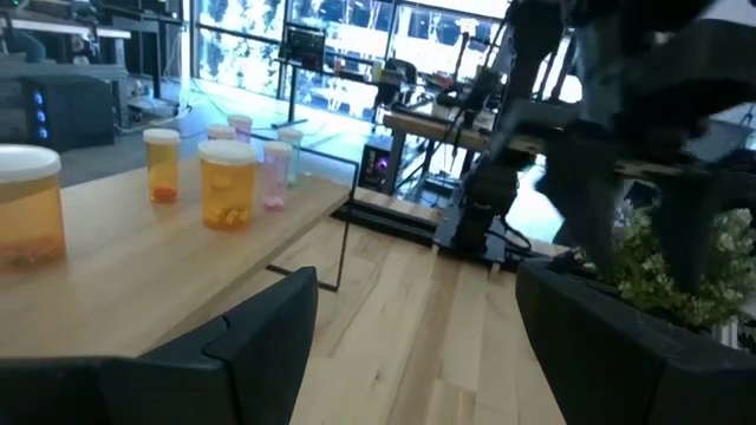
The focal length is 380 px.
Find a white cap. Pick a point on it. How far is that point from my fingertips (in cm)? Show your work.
Where the fingertips would meet: pixel (417, 283), depth: about 11.0 cm
White cap: pixel (225, 152), depth: about 29.7 cm
Forward = object depth - fingertip depth = 29.7 - 11.0 = 18.7 cm
Right of the fingertips: about -13.2 cm
Down from the fingertips: about -6.8 cm
Distance = sqrt(forward^2 + right^2 + down^2) = sqrt(18.7^2 + (-13.2)^2 + (-6.8)^2) = 23.9 cm
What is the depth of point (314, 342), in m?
0.424
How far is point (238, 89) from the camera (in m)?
4.618
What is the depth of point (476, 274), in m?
0.634
